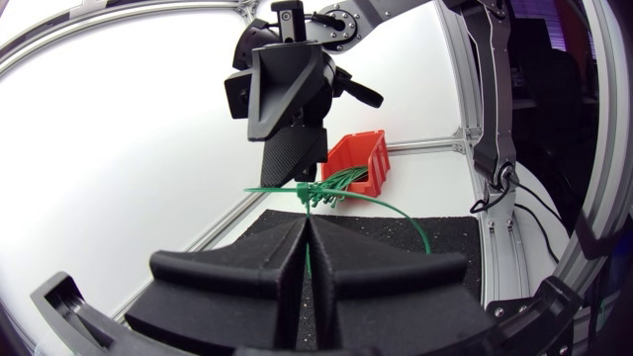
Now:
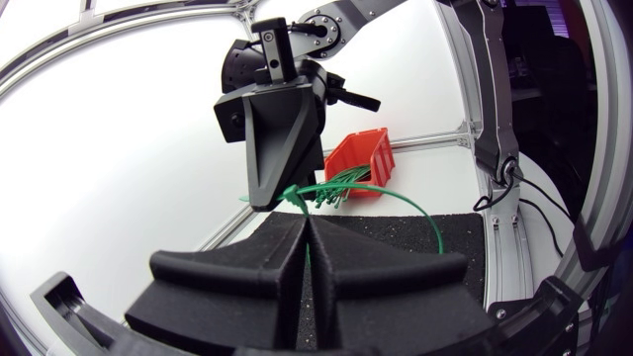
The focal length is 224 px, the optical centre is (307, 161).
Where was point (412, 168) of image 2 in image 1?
[408, 171]
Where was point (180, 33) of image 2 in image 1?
[182, 24]
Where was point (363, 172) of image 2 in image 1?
[359, 173]
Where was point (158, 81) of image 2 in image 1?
[157, 72]
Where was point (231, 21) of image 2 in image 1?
[233, 15]
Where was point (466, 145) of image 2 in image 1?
[461, 151]
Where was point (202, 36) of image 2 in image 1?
[203, 29]
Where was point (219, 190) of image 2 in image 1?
[213, 185]
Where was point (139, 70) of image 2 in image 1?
[139, 59]
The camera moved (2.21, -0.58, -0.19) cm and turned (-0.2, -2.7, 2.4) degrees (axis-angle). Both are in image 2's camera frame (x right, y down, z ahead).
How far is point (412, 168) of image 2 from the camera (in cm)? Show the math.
Match in image 1: (408, 171)
Lens distortion: too large to triangulate
Depth ≈ 62.8 cm
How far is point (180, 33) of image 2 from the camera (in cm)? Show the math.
Match in image 1: (182, 24)
Lens distortion: too large to triangulate
Depth ≈ 59.6 cm
